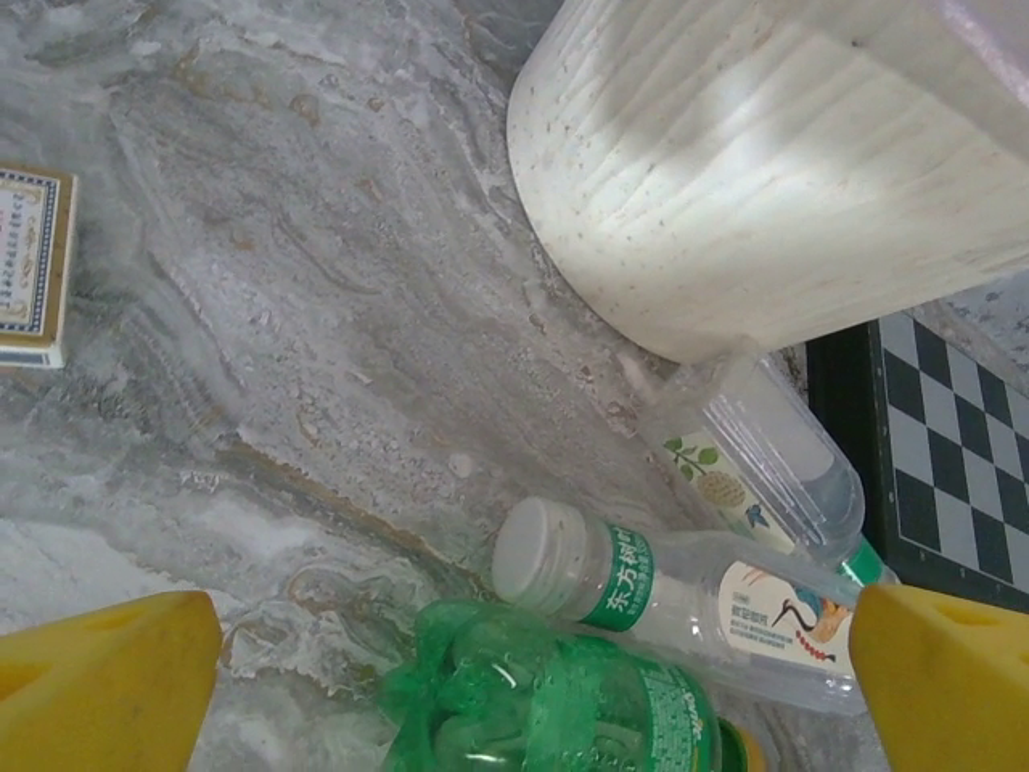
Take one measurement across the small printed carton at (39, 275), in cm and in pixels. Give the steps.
Actual size ≈ 6.1 cm
Edges: (39, 169), (39, 367)
Size in the image = 367 − 169 = 198 px
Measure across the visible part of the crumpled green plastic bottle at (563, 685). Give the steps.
Actual size ≈ 11.3 cm
Edges: (380, 685), (700, 685)
Size in the image = 700 − 380 = 320 px
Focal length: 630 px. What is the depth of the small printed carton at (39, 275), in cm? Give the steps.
Depth = focal length × actual size ÷ size in the image = 630 × 6.1 ÷ 198 = 19.4 cm
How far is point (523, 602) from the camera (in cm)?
21.7
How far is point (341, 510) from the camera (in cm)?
22.7
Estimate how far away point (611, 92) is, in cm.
25.1
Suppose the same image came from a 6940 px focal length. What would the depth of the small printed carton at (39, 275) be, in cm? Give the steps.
Depth = focal length × actual size ÷ size in the image = 6940 × 6.1 ÷ 198 = 213.8 cm
